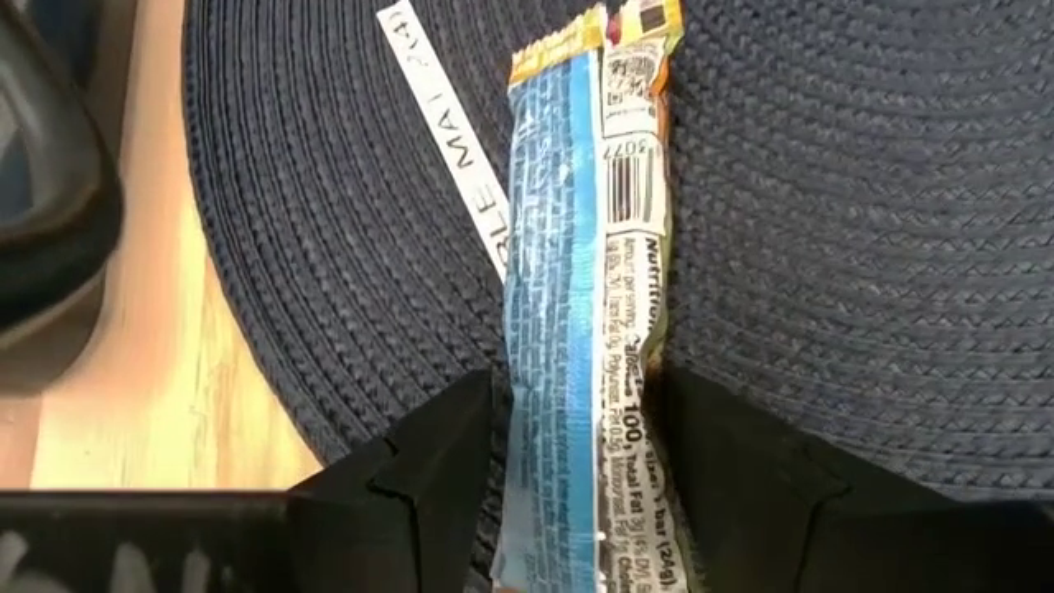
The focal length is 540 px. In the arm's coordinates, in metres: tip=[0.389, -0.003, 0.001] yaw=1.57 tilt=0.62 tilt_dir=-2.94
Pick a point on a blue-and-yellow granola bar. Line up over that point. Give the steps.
Blue-and-yellow granola bar: pixel (577, 282)
Going straight down, the gripper lands at: (580, 395)
Error right in the image ≈ 0.001 m
Error up in the image ≈ 0.022 m
Image right, in the arm's axes = (cos(yaw), sin(yaw)) = (cos(1.57), sin(1.57)) = (0.001, 1.000)
Image up, in the arm's axes = (-sin(yaw), cos(yaw)) = (-1.000, 0.001)
Move = error right × image right + error up × image up = 0.001 × (0.001, 1.000) + 0.022 × (-1.000, 0.001) = (-0.022, 0.001) m
Goal = tip + move = (0.389, -0.003) + (-0.022, 0.001) = (0.367, -0.002) m
Length of the move = √((-0.022)² + 0.001²) = 0.022 m
Lined up to begin with (within 0.02 m)? 0.022 ≥ 0.02, so no
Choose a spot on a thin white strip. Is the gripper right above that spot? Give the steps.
Thin white strip: pixel (455, 140)
Going straight down, the gripper lands at: (580, 395)
Error right in the image ≈ -0.029 m
Error up in the image ≈ 0.062 m
Image right, in the arm's axes = (cos(yaw), sin(yaw)) = (cos(1.57), sin(1.57)) = (0.001, 1.000)
Image up, in the arm's axes = (-sin(yaw), cos(yaw)) = (-1.000, 0.001)
Move = error right × image right + error up × image up = -0.029 × (0.001, 1.000) + 0.062 × (-1.000, 0.001) = (-0.062, -0.029) m
Goal = tip + move = (0.389, -0.003) + (-0.062, -0.029) = (0.327, -0.032) m
Length of the move = √((-0.062)² + (-0.029)²) = 0.068 m
Lined up (within 0.02 m)? 0.068 ≥ 0.02, so no
